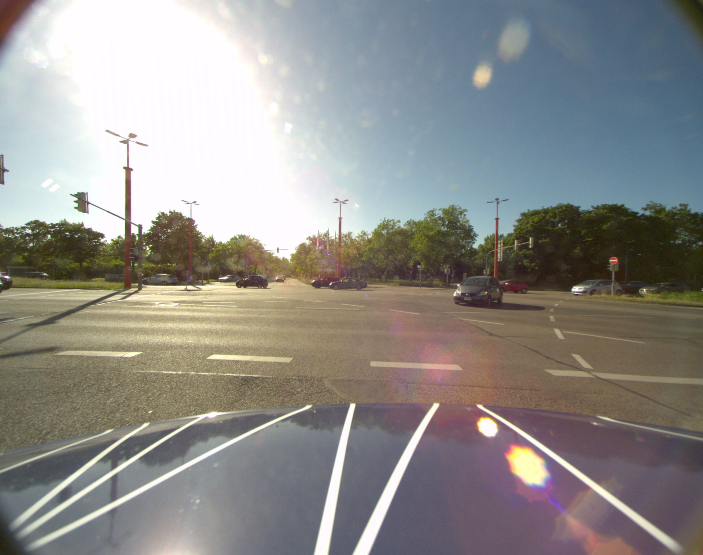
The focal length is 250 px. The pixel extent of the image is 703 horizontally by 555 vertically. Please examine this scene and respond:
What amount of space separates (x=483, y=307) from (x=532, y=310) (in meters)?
2.24

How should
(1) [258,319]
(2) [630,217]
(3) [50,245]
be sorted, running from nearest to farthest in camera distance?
1. (1) [258,319]
2. (2) [630,217]
3. (3) [50,245]

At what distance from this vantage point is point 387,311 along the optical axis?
11.9 meters

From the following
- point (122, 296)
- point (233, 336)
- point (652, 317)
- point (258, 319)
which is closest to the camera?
point (233, 336)

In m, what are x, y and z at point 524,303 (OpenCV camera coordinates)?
(11.17, 1.54, 16.08)

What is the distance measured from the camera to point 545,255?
36.8m

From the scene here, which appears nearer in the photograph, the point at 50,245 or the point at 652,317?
the point at 652,317

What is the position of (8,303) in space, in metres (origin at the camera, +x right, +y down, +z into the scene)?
(-16.85, 1.11, 12.08)

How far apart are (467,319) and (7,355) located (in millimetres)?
12847

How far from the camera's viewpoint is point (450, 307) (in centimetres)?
1363

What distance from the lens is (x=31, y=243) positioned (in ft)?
161

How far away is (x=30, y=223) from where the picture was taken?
47608 mm

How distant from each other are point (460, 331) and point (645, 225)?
147 feet

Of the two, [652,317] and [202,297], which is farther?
[202,297]

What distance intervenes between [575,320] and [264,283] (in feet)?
87.0

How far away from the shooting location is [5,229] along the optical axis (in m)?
46.6

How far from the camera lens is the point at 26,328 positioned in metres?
7.23

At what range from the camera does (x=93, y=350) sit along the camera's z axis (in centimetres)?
538

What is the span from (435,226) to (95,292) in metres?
53.1

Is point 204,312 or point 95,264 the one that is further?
point 95,264

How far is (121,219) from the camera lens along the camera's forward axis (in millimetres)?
17665

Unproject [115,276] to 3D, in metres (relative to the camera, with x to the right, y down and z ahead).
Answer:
(-40.02, -0.69, 41.70)

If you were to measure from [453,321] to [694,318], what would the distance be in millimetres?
12096
